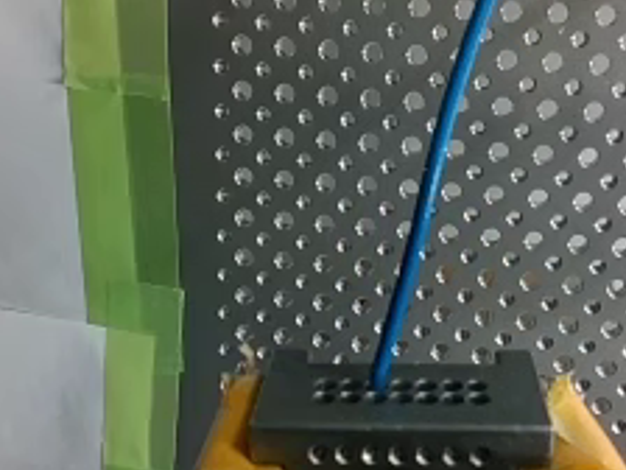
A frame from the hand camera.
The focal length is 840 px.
the spot at <110, 146> z-depth = 42 cm
camera depth of the spot at <504, 281> = 39 cm
the spot at <43, 60> camera distance = 42 cm
d(the spot at <347, 297>, the spot at <504, 281>) = 8 cm
estimated 3D distance, the spot at <331, 163> to the spot at <43, 60> = 14 cm
